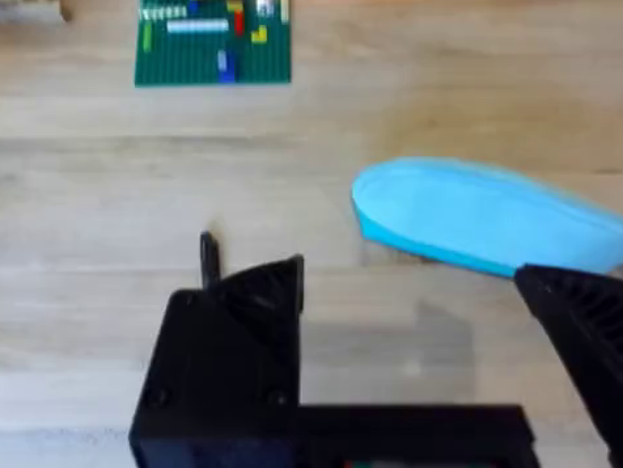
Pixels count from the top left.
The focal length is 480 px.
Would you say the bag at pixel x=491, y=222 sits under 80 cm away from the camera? yes
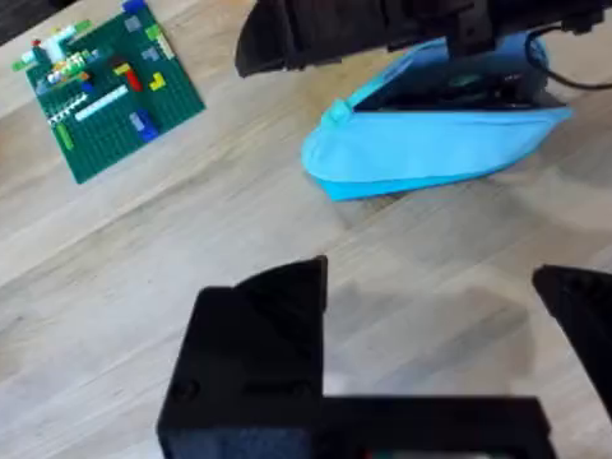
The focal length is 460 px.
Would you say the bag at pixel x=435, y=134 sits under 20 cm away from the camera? no
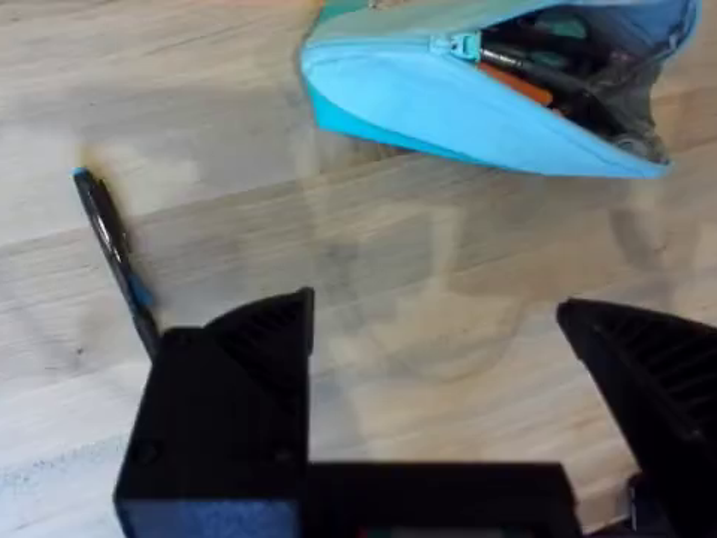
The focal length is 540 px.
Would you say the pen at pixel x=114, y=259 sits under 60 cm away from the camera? yes
